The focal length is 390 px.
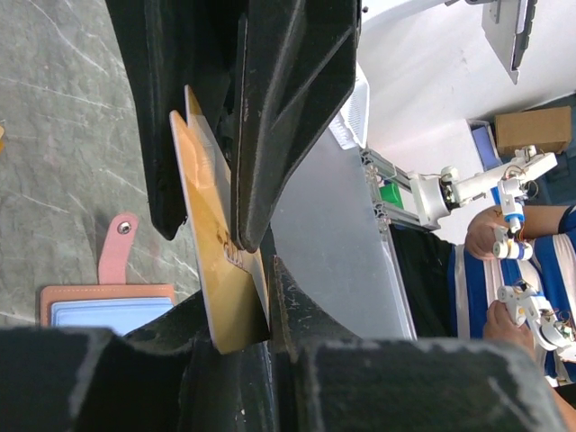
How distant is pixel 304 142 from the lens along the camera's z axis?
0.13 metres

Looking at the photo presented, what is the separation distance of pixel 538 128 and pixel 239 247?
2446mm

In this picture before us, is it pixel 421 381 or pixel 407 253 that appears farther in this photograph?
pixel 407 253

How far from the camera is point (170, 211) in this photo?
0.388 feet

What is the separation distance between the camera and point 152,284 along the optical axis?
0.31 metres

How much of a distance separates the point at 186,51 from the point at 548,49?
6.328ft

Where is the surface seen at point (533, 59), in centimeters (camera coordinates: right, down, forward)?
(102.8, -65.5, 165.7)

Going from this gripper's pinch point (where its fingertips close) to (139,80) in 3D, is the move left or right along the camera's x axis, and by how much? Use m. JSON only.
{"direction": "left", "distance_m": 0.030}

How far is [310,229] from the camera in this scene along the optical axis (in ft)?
1.83

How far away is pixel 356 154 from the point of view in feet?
2.71

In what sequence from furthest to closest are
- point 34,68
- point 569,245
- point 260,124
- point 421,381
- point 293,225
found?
1. point 569,245
2. point 293,225
3. point 34,68
4. point 260,124
5. point 421,381

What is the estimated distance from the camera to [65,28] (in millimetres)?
313

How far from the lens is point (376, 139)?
2211mm

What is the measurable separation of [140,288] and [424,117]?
201.2cm

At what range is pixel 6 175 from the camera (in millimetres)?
243

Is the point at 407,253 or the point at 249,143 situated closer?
the point at 249,143

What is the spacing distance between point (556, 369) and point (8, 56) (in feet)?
3.47

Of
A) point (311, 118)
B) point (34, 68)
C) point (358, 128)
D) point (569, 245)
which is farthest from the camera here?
point (569, 245)

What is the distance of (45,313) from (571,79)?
8.138ft

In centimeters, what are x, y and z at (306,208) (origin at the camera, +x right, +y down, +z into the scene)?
(2.6, -1.1, 56.7)

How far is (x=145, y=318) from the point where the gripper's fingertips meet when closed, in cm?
17.9

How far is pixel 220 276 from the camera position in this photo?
0.304 ft

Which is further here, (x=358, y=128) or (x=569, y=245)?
(x=569, y=245)

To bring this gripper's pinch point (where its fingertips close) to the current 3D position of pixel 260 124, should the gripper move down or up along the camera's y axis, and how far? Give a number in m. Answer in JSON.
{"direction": "up", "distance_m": 0.043}

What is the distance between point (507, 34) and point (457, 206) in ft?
1.72

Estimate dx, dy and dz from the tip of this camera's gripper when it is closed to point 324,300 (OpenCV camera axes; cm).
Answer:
(6.1, 9.6, 38.3)

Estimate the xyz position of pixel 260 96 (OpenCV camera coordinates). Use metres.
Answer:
(-0.007, -0.031, 0.101)
